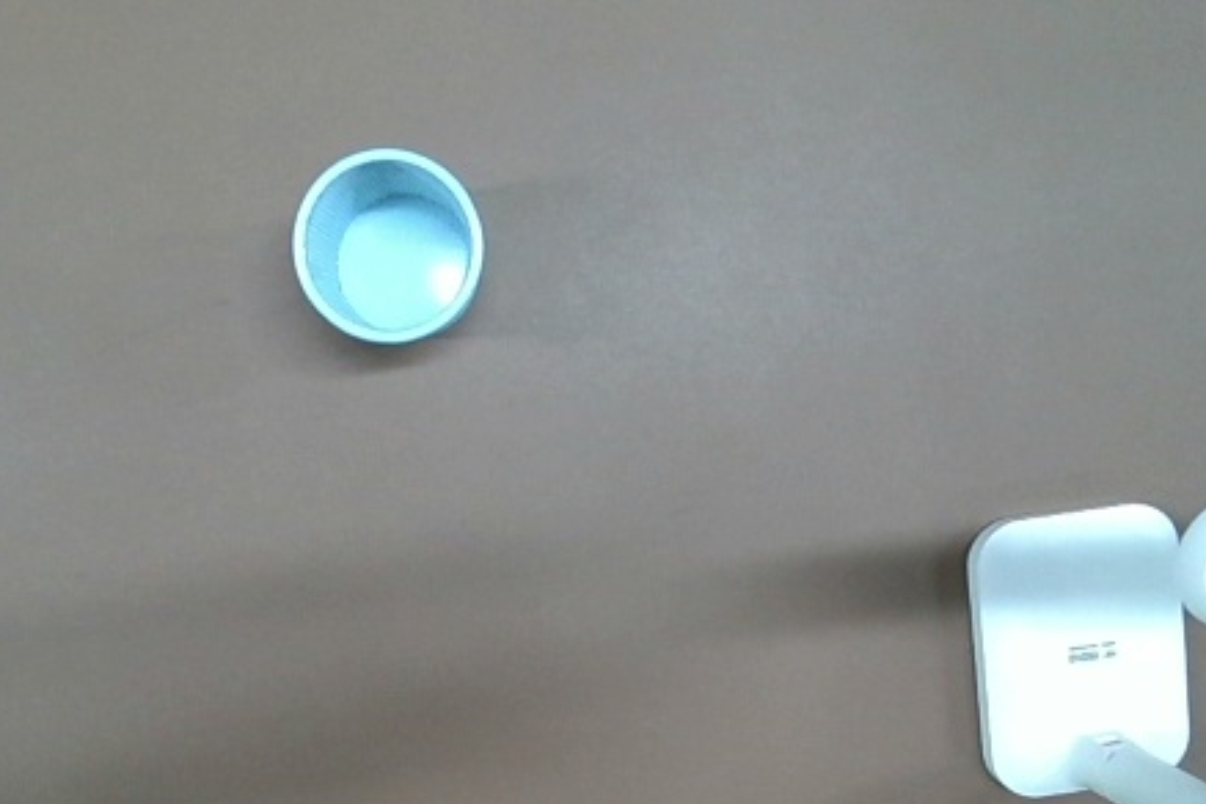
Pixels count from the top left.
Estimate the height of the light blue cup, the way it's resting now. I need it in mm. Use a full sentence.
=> The light blue cup rises 80 millimeters from the tabletop.
